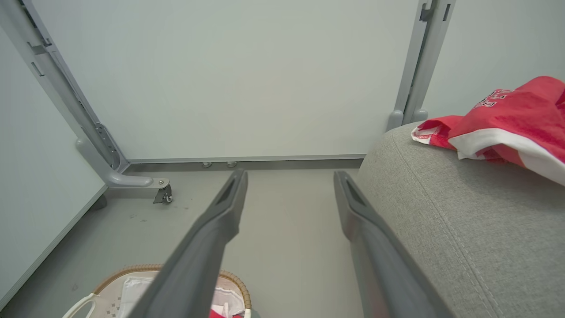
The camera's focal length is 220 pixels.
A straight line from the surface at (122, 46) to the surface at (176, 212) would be 502mm long.
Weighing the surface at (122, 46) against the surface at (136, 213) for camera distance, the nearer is the surface at (122, 46).
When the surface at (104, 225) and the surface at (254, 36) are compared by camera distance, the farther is the surface at (104, 225).
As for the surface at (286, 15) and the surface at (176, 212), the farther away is the surface at (176, 212).
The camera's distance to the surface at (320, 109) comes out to 644mm.
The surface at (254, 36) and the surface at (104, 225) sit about 737mm from each other.
